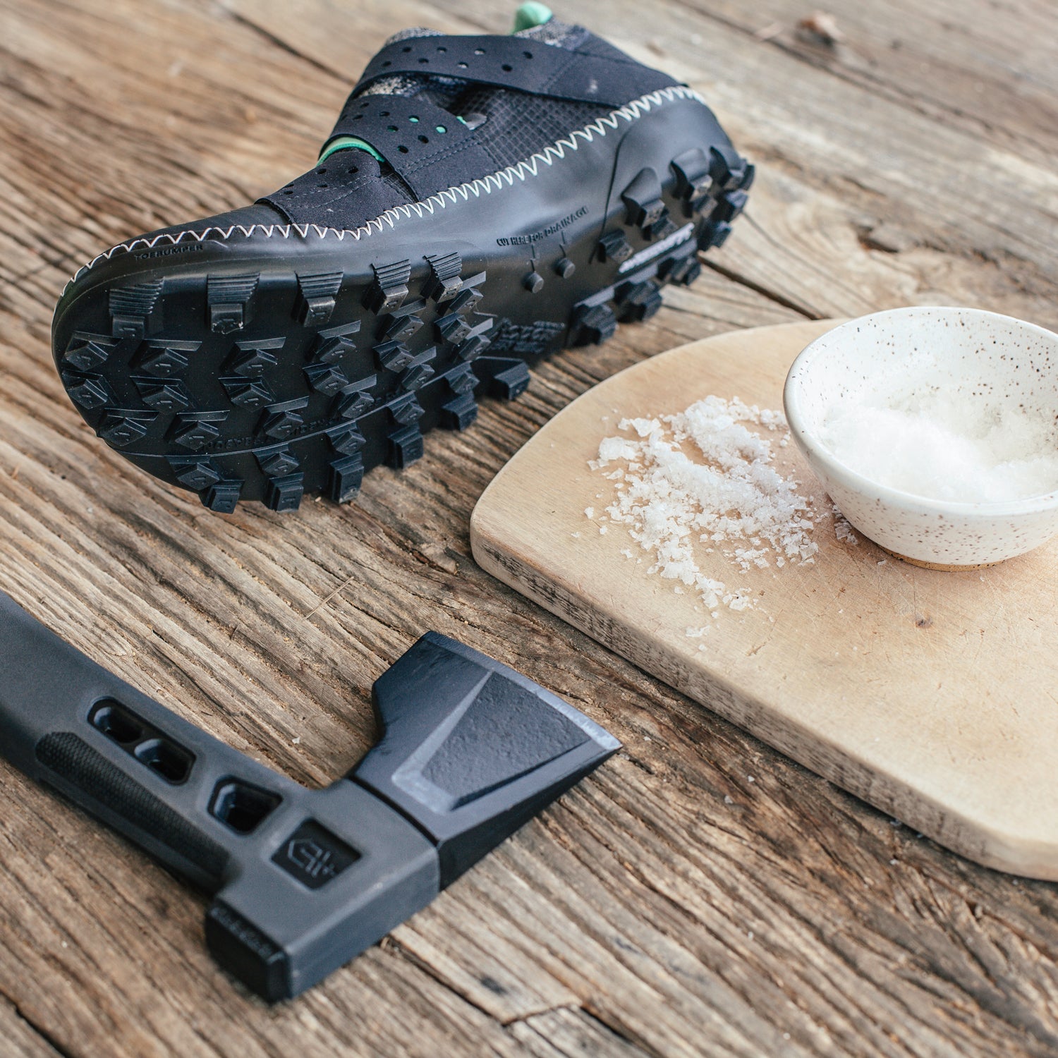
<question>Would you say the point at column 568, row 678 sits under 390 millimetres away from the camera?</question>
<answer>nope</answer>
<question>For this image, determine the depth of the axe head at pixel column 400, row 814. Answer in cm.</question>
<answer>51.5 centimetres</answer>
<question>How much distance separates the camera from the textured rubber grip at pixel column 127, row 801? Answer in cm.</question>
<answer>51.7 centimetres</answer>
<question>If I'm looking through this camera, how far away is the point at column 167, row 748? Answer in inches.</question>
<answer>20.9 inches</answer>
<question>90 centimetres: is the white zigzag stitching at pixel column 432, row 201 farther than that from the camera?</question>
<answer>nope</answer>
